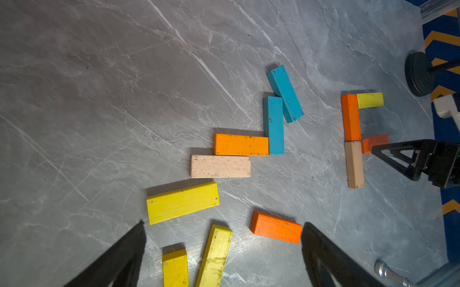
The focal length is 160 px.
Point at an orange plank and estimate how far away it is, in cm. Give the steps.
Location: (352, 128)
Opposite edges: (348, 94), (353, 140)
Span in the image = sqrt((353 - 348)^2 + (140 - 94)^2) = 46 px
Real span ≈ 8.9 cm
Distance from the camera = focal length * real span / span in the image = 160 * 8.9 / 46 = 31.0 cm
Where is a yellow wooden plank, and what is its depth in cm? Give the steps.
Location: (175, 266)
Opposite edges: (162, 269), (187, 267)
Span in the image = sqrt((187 - 162)^2 + (269 - 267)^2) = 25 px
Real span ≈ 2.9 cm
Distance from the camera = focal length * real span / span in the image = 160 * 2.9 / 25 = 18.6 cm
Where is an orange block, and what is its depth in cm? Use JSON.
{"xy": [270, 226], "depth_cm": 24.5}
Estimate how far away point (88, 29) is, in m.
0.19
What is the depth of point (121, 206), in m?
0.19
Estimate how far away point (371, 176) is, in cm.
35.6
